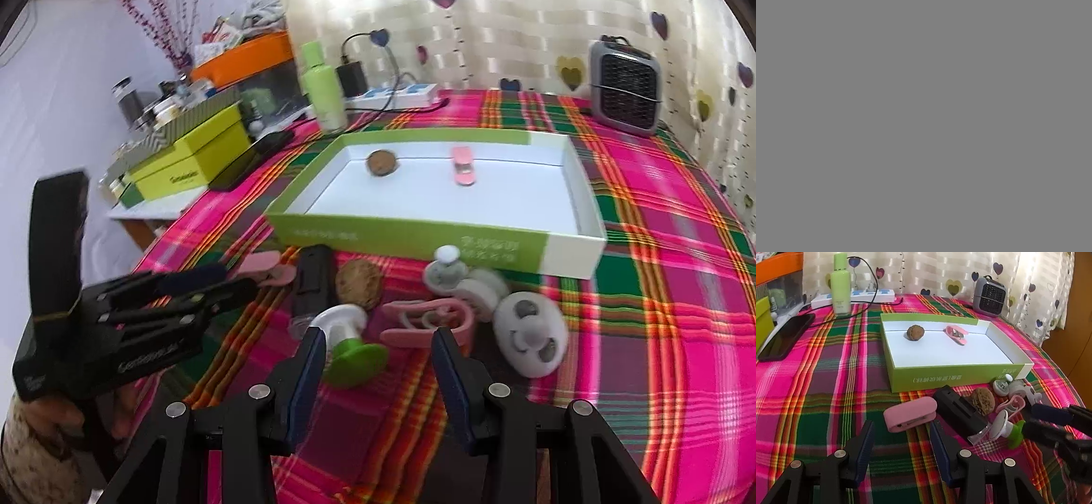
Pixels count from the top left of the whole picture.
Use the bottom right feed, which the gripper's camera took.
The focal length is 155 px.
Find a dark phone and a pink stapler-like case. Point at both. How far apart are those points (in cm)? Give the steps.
Dark phone: pixel (785, 337), depth ≈ 22.9 cm
Pink stapler-like case: pixel (910, 413), depth ≈ 13.1 cm
Difference in the image plane ≈ 26.3 cm
Depth difference = 22.9 - 13.1 = 9.8 cm
Total distance = √(difference in the image plane² + depth difference²) = √(26.3² + 9.8²) = 28.1 cm
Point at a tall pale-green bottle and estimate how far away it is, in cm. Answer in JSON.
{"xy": [840, 284], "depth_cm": 26.3}
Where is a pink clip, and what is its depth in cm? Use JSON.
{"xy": [956, 334], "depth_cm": 25.9}
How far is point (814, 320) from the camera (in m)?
0.303
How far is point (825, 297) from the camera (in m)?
0.376
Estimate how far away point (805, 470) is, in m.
0.061
